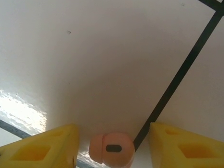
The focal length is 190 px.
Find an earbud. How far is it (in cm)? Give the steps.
Location: (112, 150)
Endpoints: (89, 154), (133, 154)
Size in pixels = 133 - 89 = 44 px
Actual size ≈ 2.1 cm
Depth = focal length × actual size / size in pixels = 190 × 2.1 / 44 = 9.1 cm
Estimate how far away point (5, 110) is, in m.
0.093
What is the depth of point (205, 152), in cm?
6.8
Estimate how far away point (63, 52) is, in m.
0.088
